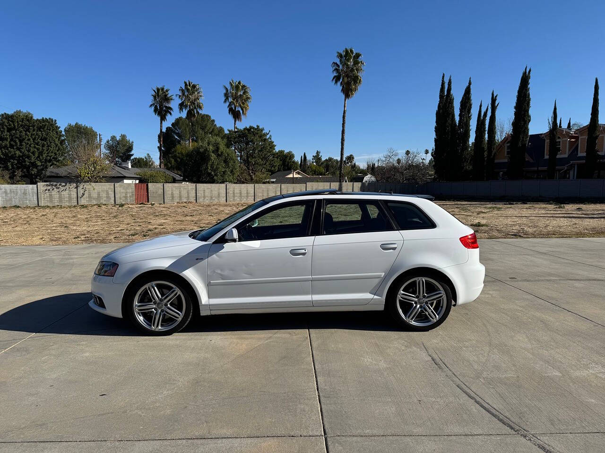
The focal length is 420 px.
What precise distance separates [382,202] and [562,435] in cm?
286

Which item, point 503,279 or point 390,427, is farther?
point 503,279

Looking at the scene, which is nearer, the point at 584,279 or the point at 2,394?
the point at 2,394

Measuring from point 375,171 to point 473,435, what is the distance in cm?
6004

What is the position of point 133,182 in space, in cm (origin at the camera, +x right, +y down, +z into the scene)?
(-2020, -527, 4991)

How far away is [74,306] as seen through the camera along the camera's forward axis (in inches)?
236

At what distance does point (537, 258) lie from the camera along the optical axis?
30.3 ft

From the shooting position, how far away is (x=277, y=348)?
4398 millimetres

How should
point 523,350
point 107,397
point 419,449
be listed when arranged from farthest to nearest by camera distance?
point 523,350 > point 107,397 > point 419,449

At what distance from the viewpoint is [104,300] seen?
4742 mm

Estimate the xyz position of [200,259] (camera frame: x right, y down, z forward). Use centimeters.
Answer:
(-113, 36, 464)

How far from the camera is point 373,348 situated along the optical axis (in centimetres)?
440

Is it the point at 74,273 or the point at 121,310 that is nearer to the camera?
the point at 121,310

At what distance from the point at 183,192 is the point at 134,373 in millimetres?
37726

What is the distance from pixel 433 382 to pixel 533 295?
3552mm

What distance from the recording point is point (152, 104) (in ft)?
196

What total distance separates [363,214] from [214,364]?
7.75ft

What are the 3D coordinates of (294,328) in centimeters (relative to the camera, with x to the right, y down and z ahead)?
(-10, 123, 503)

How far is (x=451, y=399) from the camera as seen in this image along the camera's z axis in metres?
3.37

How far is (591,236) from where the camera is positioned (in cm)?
1320

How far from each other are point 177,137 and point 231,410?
260 feet

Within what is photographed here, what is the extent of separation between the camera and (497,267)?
27.4 ft

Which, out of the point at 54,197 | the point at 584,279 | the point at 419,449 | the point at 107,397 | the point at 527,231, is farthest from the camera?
the point at 54,197
